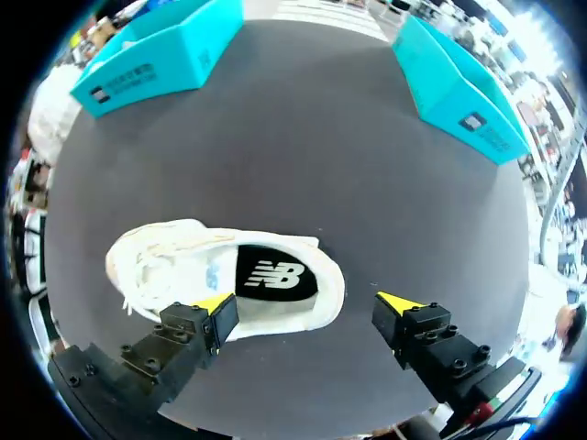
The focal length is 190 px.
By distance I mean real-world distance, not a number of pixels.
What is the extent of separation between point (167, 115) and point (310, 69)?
0.266 metres

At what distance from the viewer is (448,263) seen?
264 millimetres

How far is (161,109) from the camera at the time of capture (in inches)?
8.77

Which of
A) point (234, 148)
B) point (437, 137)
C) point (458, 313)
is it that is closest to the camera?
point (234, 148)

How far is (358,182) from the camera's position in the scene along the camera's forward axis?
25.3 centimetres

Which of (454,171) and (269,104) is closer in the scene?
(269,104)

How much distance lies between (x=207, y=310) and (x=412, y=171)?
318 millimetres

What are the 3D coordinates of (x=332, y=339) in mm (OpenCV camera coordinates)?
(35, 153, 226)

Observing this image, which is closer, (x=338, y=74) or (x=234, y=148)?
(x=234, y=148)

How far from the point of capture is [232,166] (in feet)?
0.761

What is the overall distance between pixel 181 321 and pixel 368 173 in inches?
10.48

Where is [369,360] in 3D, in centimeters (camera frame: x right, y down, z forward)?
(9.5, 20.4, 22.8)

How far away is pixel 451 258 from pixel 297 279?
0.903 feet

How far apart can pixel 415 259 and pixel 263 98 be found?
33.8 centimetres

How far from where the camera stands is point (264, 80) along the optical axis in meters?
0.253

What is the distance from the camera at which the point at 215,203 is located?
22.4 cm

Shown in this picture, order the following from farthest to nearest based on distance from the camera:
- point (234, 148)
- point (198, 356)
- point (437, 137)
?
point (437, 137) → point (234, 148) → point (198, 356)

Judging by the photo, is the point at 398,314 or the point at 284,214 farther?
the point at 284,214

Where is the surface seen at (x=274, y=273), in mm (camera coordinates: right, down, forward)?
(-32, 48, 187)

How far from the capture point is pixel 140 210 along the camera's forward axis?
0.676ft

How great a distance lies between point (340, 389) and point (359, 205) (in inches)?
11.16

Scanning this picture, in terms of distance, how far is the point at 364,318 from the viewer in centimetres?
23.5

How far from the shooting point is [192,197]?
22.0 centimetres
